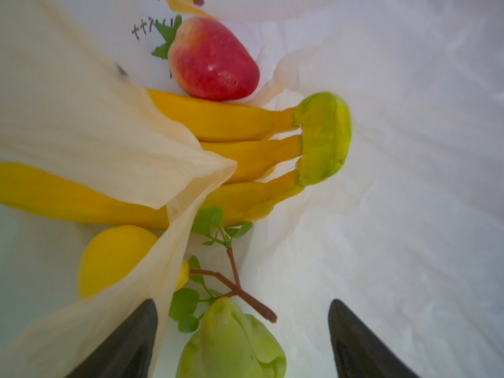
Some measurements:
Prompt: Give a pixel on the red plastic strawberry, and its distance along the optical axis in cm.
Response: (212,60), 16.7 cm

